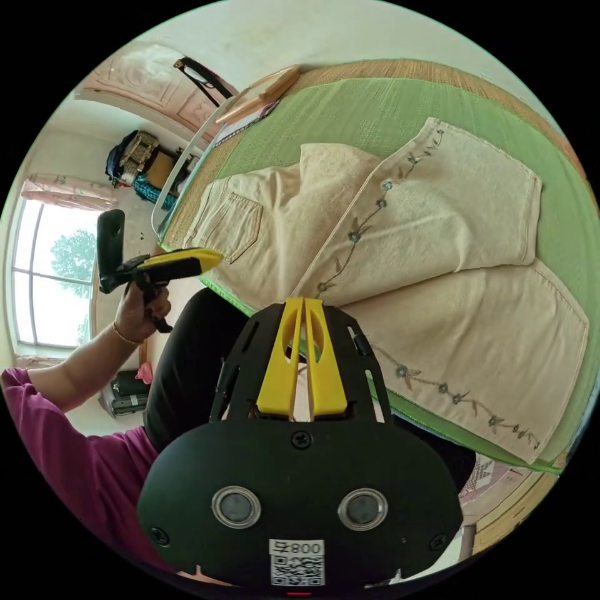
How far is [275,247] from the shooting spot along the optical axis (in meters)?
0.321

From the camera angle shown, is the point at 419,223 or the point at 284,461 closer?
the point at 284,461

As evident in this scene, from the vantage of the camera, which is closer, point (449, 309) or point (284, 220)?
point (449, 309)

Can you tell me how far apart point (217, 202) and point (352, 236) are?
430 mm

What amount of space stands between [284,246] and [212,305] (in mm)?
242

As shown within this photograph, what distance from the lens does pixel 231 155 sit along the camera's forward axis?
0.503m

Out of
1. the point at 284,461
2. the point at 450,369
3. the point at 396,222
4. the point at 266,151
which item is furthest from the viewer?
the point at 266,151

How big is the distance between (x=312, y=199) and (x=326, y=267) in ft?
0.435

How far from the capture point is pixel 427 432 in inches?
6.48

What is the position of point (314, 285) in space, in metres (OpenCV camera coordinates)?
(0.018, -0.030, 0.262)

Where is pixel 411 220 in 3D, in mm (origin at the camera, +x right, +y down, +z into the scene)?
(151, -119, 200)

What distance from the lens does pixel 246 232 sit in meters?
0.363

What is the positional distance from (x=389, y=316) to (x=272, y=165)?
0.454 metres

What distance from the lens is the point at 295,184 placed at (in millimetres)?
303

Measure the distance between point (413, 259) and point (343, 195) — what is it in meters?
0.149

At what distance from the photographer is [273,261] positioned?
31.9 cm

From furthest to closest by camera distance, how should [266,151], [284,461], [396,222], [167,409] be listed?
[266,151]
[167,409]
[396,222]
[284,461]

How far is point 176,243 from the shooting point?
0.610m

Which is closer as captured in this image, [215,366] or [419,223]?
[419,223]

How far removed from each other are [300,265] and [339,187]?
0.492 feet

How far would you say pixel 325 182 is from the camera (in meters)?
0.264

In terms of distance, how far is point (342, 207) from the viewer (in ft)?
0.818

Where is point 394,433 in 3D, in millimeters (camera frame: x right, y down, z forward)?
(30, 42, 45)
